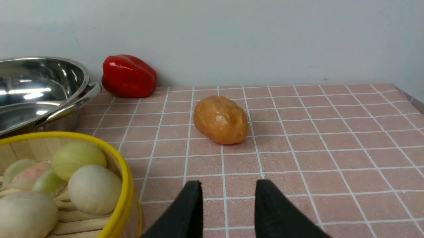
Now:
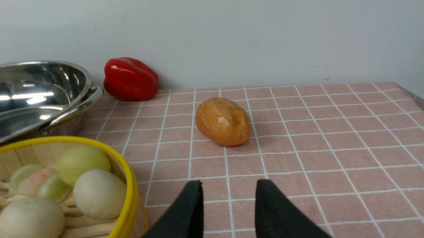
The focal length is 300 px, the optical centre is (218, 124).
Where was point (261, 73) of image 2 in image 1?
[259, 73]
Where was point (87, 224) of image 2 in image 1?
[80, 219]
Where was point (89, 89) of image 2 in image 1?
[87, 85]
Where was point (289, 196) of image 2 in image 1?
[285, 196]
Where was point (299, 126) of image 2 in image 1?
[296, 126]
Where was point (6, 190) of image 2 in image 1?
[0, 183]
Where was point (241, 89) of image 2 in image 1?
[239, 88]
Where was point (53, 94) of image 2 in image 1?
[50, 89]
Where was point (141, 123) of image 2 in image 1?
[138, 120]
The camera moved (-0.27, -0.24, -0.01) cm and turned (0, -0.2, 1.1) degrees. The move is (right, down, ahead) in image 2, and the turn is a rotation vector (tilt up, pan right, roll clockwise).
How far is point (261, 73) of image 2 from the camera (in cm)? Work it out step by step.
Match in image 1: (259, 73)
Lens distortion: small
Without the rotation = (259, 73) rotated by (0, 0.2, -1.1) degrees = (259, 72)
Disparity in x = 259 - 261 = -2 px, too small to triangulate
Depth ≈ 58.4 cm
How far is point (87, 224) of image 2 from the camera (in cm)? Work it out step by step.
Match in image 1: (80, 219)
Lens distortion: small
Without the rotation = (80, 219) rotated by (0, 0.2, -1.1) degrees = (83, 221)
Disparity in x = 83 - 87 = -4 px, too small to triangulate
Depth ≈ 30.4 cm
